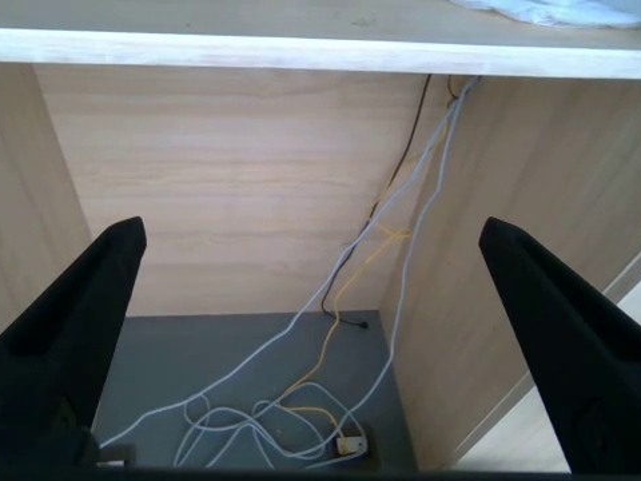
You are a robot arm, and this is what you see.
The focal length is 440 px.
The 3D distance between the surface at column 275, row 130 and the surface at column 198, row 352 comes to 57.2cm.
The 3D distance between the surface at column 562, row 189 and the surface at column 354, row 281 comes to 59.0cm.
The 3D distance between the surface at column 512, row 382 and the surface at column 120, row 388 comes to 79.6cm.
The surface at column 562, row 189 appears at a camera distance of 54.4cm.
